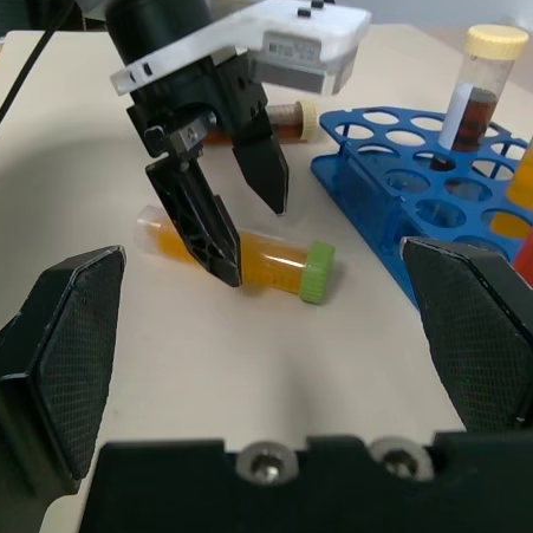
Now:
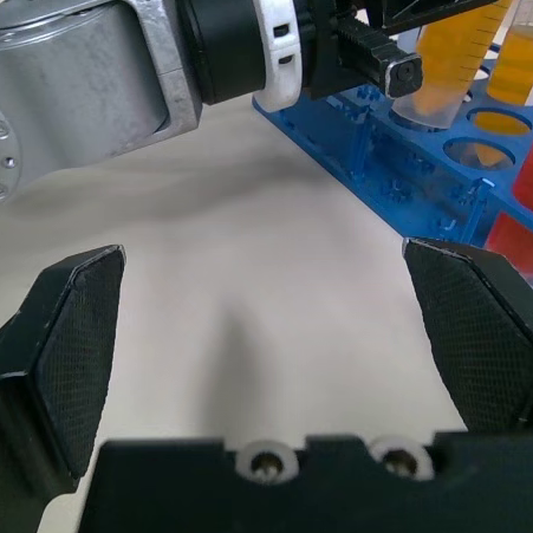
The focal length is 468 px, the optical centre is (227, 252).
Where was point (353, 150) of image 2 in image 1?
[385, 229]
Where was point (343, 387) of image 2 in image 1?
[342, 423]
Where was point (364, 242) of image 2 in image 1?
[382, 308]
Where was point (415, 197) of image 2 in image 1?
hidden
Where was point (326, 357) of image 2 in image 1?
[333, 398]
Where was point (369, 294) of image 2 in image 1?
[377, 353]
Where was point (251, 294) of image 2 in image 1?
[283, 340]
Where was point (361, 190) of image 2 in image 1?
[387, 262]
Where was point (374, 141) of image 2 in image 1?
[402, 224]
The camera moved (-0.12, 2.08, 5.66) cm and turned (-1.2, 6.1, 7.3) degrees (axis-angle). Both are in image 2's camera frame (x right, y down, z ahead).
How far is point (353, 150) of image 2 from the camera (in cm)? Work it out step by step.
In image 1: (385, 229)
Lens distortion: small
Corrected for the turn = (385, 229) rotated by (1.2, -6.1, -7.3) degrees = (327, 204)
Parallax in y = 204 - 150 = 54 px
Pixels from centre = 204 - 252 = -48 px
Depth = (focal length * move down - pixels from centre * move ahead) / parallax = (468 * 2.08 - (-48) * 5.66) / 54 = (973.44 - (-271.68)) / 54 = 1245.12 / 54 = 23.1 cm
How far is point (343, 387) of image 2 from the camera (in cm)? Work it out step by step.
In image 1: (342, 423)
Lens distortion: small
Corrected for the turn = (342, 423) rotated by (1.2, -6.1, -7.3) degrees = (309, 396)
Parallax in x = 309 - 343 = -34 px
Pixels from centre = 309 - 227 = 82 px
Depth = (focal length * move right - pixels from centre * move ahead) / parallax = (468 * (-0.12) - 82 * 5.66) / (-34) = (-56.16 - 464.12) / (-34) = -520.28 / (-34) = 15.3 cm
